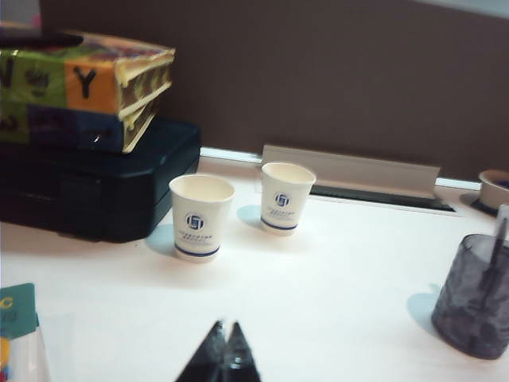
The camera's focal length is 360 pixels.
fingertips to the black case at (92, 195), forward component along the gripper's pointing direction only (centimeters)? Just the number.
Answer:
28.7
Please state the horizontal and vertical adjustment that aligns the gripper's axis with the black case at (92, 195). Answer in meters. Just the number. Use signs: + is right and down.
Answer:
-0.183, 0.121
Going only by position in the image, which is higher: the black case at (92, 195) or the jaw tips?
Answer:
the black case at (92, 195)
